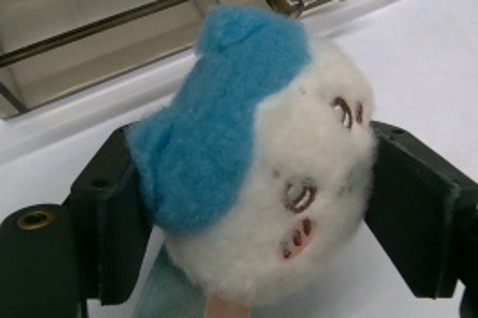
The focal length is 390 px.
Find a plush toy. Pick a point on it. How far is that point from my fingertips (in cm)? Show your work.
Where the fingertips would meet: pixel (267, 153), depth ≈ 11.2 cm
Plush toy: pixel (254, 150), depth ≈ 7.0 cm
Ahead = object depth − fingertip depth = 7.0 − 11.2 = -4.2 cm
Right of the fingertips ≈ -0.6 cm
Down from the fingertips ≈ -0.1 cm
Total distance = √(ahead² + right² + down²) = √((-4.2)² + (-0.6)² + (-0.1)²) = 4.2 cm
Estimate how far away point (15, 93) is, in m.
0.119
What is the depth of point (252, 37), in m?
0.076
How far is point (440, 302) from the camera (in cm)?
12.1
